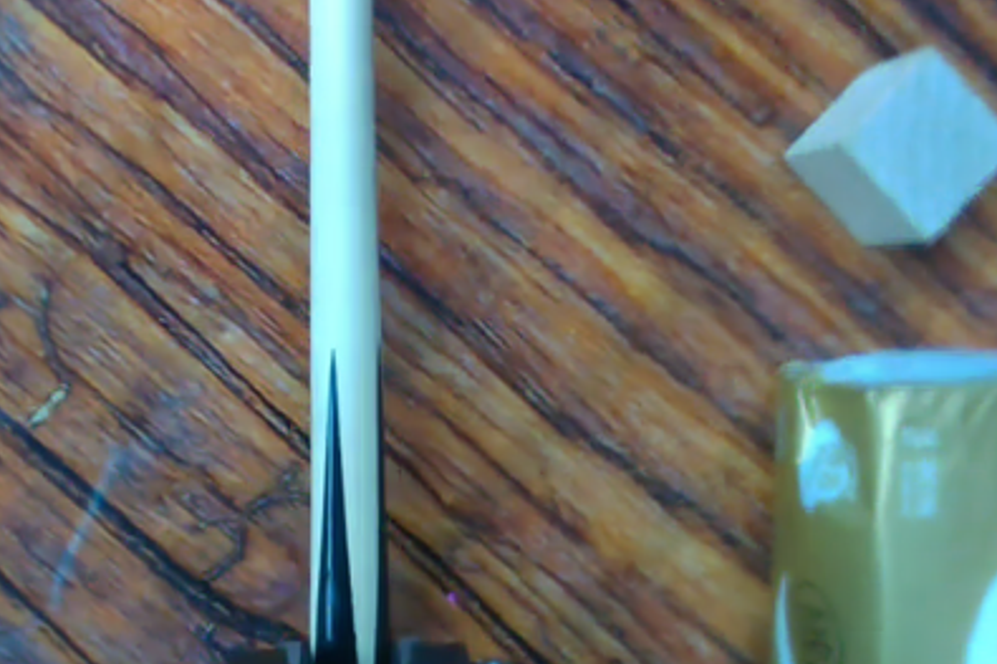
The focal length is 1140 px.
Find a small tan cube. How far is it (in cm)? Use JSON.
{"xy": [907, 145], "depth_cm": 25.1}
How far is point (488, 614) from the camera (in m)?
0.28
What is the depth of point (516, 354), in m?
0.28
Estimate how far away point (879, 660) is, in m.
0.24
